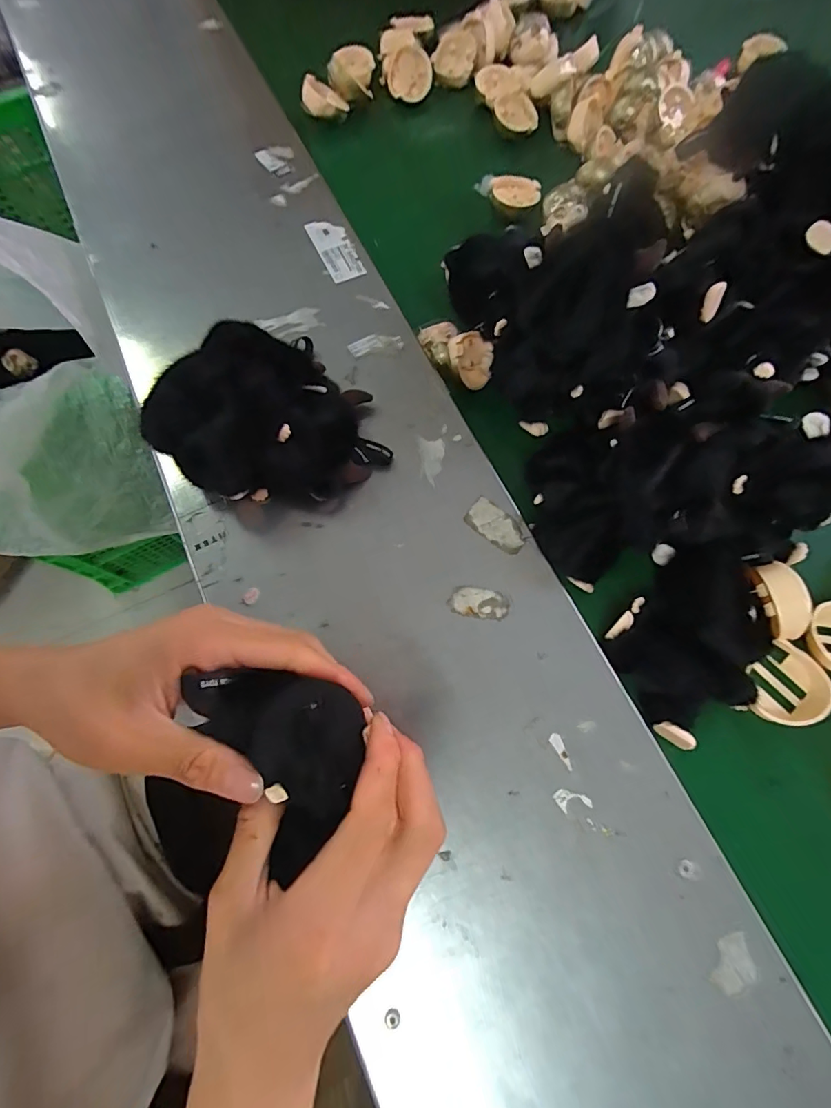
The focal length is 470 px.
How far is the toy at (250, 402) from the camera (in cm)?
34.0
